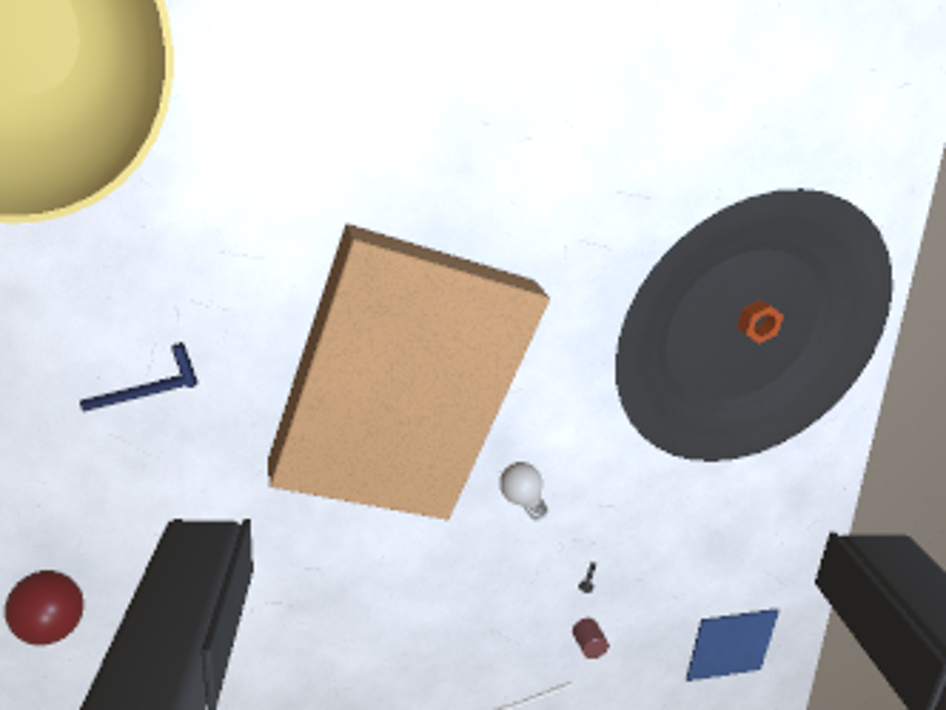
Operator: How far must the end effector travel sideways and vertically to aim directly at the ball? No need to be exact.
Robot: Left 21 cm; down 21 cm.
Operator: What's the approach distance from the fingertips to the box at x=403, y=374? No need to be exact.
Robot: Approx. 27 cm.
Operator: Compute the lateral displacement of the hex key from the center of the fingertips. No need to be exact.
Robot: Left 15 cm.
Operator: Tell me whether the plate at x=722, y=369 sits left of the fingers. Yes or no?
Robot: No.
